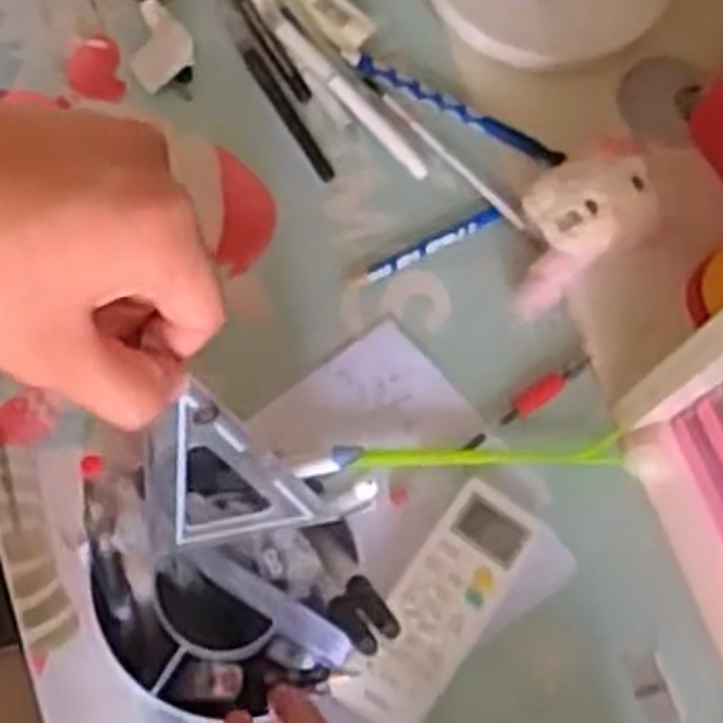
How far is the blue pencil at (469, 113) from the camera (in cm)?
71.4
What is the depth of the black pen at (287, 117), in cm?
71.9
